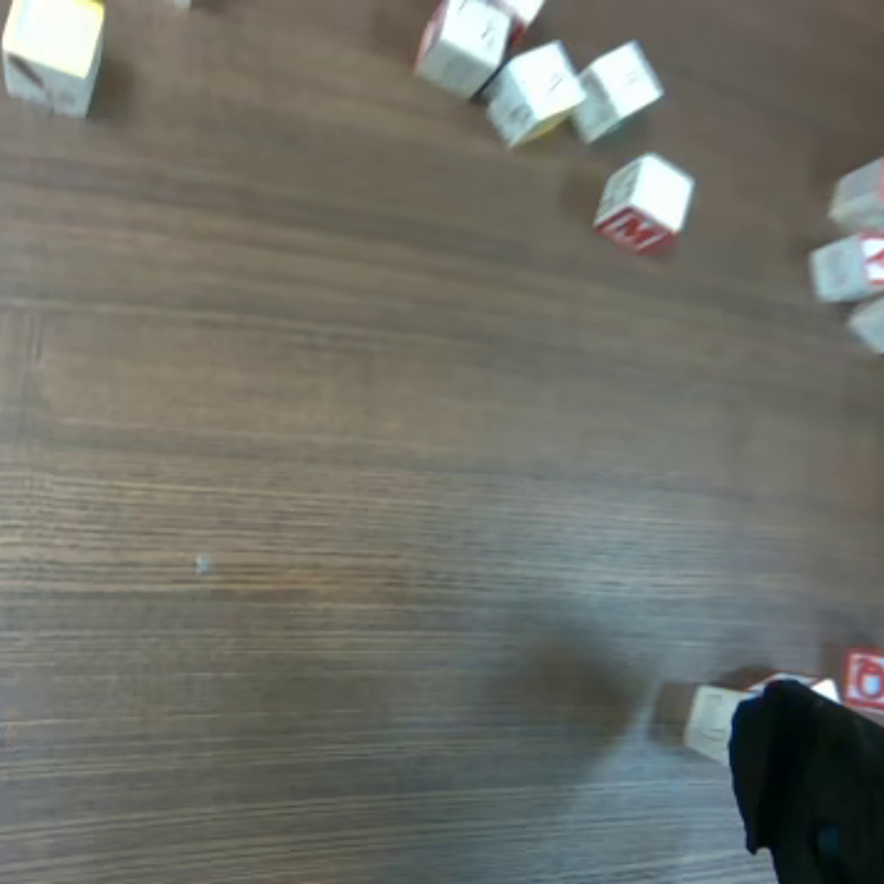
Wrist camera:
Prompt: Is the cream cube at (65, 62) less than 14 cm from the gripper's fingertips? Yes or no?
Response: no

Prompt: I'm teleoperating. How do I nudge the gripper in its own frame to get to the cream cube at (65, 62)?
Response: Measured from the fingertips in gripper coordinates, the cream cube at (65, 62) lies 11.1 cm left, 7.0 cm up and 24.9 cm forward.

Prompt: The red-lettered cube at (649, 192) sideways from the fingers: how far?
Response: Measured left/right from the fingertips, the red-lettered cube at (649, 192) sits 13.3 cm right.

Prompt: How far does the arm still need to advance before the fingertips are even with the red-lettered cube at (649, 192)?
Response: For the fingertips to be even with the red-lettered cube at (649, 192), the arm must advance 32.3 cm.

